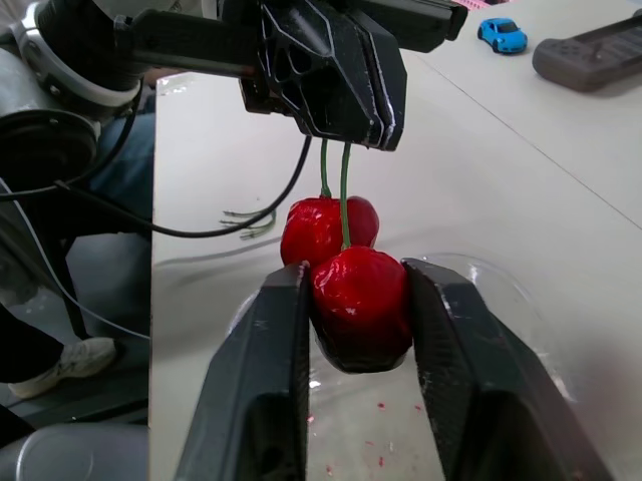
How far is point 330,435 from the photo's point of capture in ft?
0.735

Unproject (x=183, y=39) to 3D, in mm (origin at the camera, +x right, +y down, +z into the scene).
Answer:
(-43, -62, 122)

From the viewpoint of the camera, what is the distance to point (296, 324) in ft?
0.229

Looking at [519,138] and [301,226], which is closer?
[301,226]

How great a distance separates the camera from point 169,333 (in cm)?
29.3

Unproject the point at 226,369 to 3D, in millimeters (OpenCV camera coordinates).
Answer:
(-15, 20, 62)

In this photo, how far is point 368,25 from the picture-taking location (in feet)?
0.273

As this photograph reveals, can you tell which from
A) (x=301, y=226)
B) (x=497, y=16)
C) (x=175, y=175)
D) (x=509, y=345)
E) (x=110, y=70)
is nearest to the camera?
(x=509, y=345)

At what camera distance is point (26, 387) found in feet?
3.007

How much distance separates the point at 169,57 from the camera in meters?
0.125

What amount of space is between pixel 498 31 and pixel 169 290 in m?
0.557

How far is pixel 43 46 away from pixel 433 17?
0.675ft

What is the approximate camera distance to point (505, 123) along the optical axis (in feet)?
1.387

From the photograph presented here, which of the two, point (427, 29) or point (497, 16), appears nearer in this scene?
point (427, 29)

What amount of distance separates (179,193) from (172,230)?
0.060 meters

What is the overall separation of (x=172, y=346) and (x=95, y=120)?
6.33 inches

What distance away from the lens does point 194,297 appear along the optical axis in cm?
31.2

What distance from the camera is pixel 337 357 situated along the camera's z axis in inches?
3.43

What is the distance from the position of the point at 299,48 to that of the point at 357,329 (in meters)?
0.063

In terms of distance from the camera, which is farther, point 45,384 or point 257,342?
point 45,384

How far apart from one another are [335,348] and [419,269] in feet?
0.083

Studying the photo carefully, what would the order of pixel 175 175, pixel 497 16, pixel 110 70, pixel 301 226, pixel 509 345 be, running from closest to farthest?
1. pixel 509 345
2. pixel 301 226
3. pixel 110 70
4. pixel 175 175
5. pixel 497 16

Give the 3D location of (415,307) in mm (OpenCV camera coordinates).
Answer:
(20, 14, 85)
